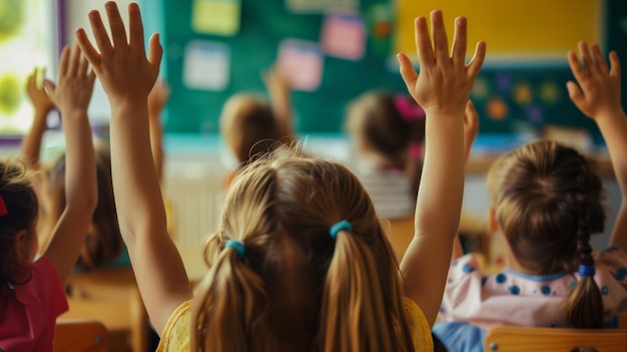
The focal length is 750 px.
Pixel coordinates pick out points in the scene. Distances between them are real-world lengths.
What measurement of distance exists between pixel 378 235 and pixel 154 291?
36 centimetres

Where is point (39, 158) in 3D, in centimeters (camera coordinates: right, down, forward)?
(-67, -4, 182)

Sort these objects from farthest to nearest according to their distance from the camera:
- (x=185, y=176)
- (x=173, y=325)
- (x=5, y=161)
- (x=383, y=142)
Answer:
(x=185, y=176), (x=383, y=142), (x=5, y=161), (x=173, y=325)

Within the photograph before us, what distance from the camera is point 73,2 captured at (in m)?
4.21

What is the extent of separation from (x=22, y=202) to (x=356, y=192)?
2.43 feet

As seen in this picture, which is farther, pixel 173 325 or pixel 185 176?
pixel 185 176

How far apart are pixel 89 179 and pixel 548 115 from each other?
385 cm

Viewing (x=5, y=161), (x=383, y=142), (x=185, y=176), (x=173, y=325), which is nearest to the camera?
(x=173, y=325)

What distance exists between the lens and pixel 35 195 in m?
1.51

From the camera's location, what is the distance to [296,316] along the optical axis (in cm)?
105

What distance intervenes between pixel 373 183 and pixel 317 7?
1745 millimetres

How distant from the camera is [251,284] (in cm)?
100

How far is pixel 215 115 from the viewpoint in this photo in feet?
14.6

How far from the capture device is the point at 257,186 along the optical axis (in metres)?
1.06

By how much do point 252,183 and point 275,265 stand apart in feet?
0.41

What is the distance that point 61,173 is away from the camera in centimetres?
227

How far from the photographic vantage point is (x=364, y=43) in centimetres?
456

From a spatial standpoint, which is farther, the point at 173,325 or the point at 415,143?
the point at 415,143

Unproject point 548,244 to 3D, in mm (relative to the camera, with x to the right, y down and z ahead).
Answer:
(518, 150, 1646)

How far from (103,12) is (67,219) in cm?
287

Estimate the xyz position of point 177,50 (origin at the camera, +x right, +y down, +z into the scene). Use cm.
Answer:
(-79, -73, 434)

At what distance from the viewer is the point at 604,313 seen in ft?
5.27

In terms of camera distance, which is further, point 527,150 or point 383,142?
point 383,142
